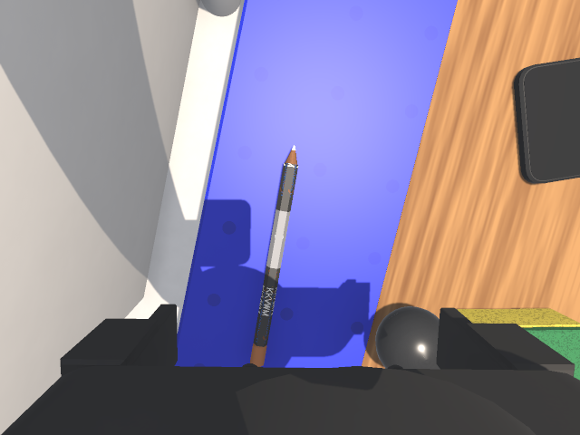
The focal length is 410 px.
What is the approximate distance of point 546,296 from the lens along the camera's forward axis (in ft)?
0.868

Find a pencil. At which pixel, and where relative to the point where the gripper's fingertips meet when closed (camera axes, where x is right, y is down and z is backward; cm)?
[275,258], offset (-1.5, -1.8, -9.3)

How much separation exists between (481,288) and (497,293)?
1.1 centimetres

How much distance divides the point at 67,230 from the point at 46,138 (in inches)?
5.25

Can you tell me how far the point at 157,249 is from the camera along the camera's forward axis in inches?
38.18

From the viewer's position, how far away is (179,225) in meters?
0.966

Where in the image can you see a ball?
(408, 339)

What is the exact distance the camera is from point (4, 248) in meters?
0.371

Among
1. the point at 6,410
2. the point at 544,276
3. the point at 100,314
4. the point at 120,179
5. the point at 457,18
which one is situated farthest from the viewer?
the point at 100,314

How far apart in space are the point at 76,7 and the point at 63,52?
48mm

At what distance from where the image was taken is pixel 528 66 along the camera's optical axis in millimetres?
238

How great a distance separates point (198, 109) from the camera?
0.936m

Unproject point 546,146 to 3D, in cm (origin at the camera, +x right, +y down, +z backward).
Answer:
(15.2, -4.2, -24.3)

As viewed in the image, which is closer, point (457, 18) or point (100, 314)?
point (457, 18)

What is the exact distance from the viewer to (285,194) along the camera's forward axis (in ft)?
0.779

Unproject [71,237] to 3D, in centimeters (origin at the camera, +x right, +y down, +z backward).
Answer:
(-27.1, 2.5, -50.7)

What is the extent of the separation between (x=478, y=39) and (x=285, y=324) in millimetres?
207

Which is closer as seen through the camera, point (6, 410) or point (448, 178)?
point (448, 178)

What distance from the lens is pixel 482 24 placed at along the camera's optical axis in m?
0.240
